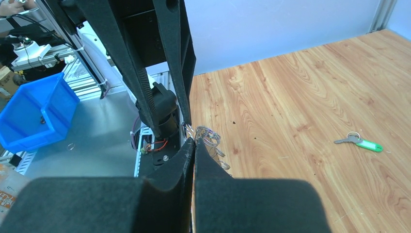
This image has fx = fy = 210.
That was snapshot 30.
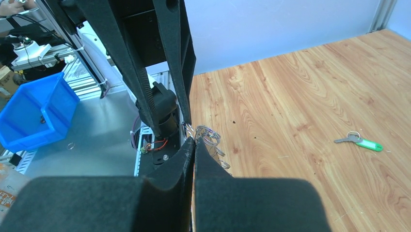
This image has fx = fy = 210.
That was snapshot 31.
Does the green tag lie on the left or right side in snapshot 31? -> right
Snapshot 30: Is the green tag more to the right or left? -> right
